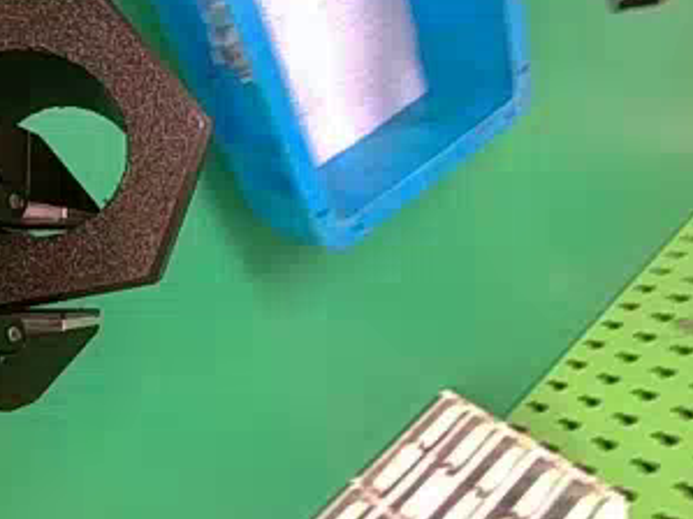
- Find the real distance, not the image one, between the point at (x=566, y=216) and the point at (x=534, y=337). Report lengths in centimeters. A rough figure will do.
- 18 centimeters.
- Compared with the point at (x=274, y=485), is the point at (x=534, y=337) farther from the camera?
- Yes.
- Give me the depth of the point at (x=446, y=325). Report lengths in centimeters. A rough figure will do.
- 62 centimeters.
